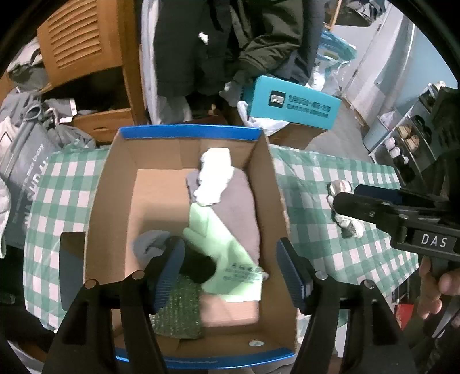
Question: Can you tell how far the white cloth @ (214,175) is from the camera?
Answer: about 25.9 centimetres

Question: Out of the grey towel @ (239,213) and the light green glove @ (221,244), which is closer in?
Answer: the light green glove

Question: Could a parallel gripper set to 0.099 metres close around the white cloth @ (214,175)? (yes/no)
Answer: yes

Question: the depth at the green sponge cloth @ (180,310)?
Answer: about 20.4 centimetres

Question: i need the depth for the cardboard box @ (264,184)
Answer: about 24.9 centimetres

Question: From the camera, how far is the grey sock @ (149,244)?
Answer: about 21.7 centimetres

